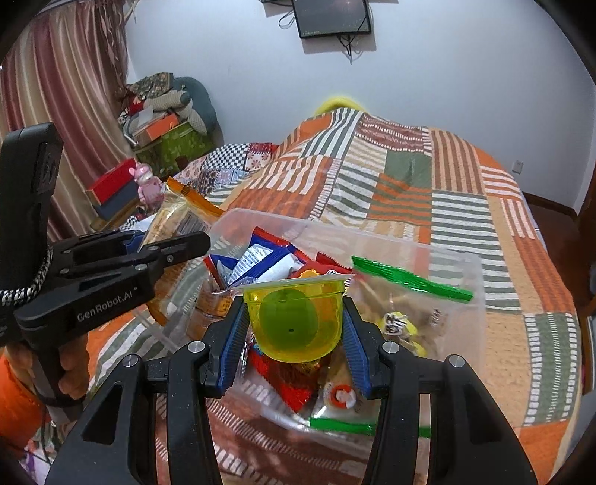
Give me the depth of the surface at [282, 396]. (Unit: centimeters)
12.8 centimeters
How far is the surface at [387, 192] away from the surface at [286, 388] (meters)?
0.383 meters
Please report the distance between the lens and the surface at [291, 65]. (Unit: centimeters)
104.7 centimeters
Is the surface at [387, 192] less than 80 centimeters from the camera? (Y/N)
Y
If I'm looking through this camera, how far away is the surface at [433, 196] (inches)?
14.5 inches
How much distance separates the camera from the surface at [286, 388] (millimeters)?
128 millimeters
